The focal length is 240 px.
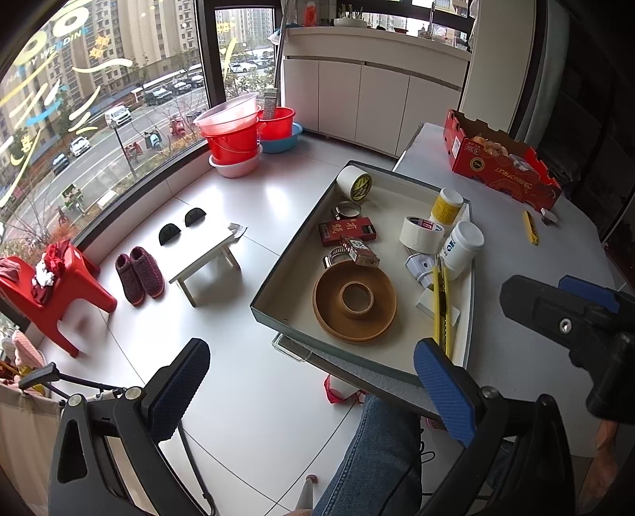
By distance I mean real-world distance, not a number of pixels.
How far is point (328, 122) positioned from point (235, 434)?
1.738 meters

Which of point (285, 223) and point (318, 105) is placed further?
point (318, 105)

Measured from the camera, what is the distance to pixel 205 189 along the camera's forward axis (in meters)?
1.271

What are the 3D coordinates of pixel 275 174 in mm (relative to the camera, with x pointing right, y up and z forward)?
(-208, 563, 1326)

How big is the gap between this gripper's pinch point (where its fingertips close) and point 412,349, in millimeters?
143

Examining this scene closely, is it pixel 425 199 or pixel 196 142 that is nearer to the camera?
pixel 425 199

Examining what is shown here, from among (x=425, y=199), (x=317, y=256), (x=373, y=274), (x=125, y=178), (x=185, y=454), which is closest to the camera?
(x=373, y=274)

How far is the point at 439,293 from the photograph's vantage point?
23.5cm

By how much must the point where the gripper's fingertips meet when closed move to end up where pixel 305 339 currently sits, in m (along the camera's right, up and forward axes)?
(-0.005, -0.025, 0.075)

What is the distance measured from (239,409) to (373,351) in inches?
24.26

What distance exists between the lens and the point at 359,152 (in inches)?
57.63

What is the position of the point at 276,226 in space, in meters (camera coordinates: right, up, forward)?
(-0.160, 0.204, 1.081)

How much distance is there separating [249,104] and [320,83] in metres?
0.529

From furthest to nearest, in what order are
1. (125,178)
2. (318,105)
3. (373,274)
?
1. (318,105)
2. (125,178)
3. (373,274)

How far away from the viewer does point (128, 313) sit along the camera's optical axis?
2.671ft

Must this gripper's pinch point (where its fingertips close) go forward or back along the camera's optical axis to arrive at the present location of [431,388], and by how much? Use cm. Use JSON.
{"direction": "back", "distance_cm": 4.6}

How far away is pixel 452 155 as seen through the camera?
16.96 inches

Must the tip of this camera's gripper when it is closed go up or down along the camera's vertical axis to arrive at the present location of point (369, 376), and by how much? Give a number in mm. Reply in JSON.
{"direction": "down", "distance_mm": 64}

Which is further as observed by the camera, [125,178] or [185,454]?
[125,178]

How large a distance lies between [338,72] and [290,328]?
1.526 metres

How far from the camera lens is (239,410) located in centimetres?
64.2

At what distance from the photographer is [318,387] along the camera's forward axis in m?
0.688

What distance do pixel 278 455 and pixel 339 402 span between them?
0.252 meters

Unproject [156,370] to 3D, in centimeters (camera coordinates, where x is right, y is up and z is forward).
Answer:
(-55.7, -35.4, 69.3)

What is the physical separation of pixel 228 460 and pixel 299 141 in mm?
1810

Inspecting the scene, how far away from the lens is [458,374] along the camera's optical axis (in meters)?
0.074

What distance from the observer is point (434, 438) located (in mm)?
568
